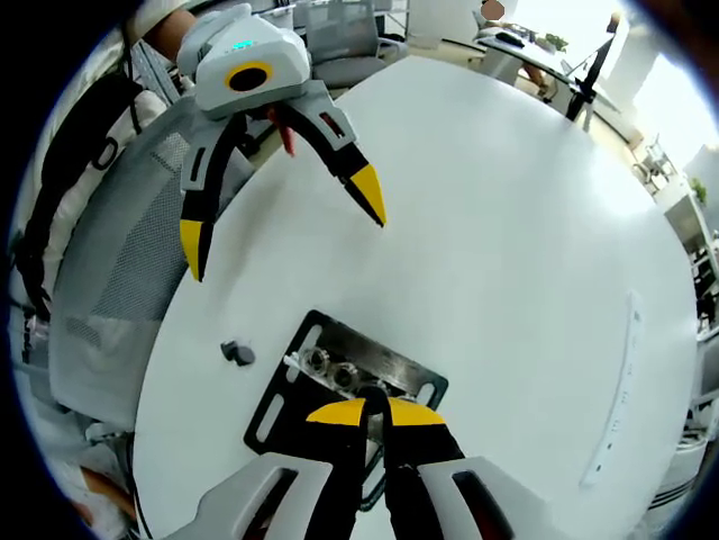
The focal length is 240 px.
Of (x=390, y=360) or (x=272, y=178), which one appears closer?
(x=390, y=360)

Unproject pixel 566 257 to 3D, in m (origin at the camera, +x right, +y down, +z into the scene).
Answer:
(0.246, -0.037, 0.223)

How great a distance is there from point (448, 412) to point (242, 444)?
20.4 cm

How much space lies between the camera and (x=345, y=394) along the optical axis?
14.9cm

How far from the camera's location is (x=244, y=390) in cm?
19.2

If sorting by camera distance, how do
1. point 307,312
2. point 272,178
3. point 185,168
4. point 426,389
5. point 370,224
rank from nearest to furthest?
point 185,168 < point 426,389 < point 307,312 < point 370,224 < point 272,178

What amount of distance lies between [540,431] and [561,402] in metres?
0.04

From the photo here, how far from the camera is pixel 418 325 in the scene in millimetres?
207

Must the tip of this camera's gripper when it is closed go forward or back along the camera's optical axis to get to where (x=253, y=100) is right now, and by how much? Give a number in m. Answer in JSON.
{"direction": "back", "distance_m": 0.019}

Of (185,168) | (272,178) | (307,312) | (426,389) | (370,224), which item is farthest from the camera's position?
(272,178)

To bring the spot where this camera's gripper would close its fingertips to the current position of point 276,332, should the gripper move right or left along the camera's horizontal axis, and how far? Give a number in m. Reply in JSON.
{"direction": "left", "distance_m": 0.091}

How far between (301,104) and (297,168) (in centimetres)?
14.8

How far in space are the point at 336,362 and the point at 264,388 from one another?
0.10 metres

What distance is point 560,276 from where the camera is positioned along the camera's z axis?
21.6 centimetres

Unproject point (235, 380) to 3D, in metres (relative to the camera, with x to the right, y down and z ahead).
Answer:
(-0.133, 0.093, 0.195)

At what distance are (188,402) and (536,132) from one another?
0.68 m

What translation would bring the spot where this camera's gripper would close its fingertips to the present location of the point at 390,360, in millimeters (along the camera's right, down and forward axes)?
(10, -11, 33)

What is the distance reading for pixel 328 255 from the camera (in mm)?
230

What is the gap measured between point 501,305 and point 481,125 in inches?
11.74

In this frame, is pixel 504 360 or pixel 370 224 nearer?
pixel 504 360

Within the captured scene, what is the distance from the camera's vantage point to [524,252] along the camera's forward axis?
226 mm

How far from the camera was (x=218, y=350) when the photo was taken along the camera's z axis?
8.04 inches

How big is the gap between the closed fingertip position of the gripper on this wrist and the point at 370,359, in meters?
0.04

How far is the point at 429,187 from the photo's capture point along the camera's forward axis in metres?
0.25

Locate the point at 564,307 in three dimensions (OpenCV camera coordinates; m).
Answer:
(0.221, 0.024, 0.205)

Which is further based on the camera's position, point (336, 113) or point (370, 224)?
point (370, 224)

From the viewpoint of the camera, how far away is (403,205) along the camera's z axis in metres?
0.24
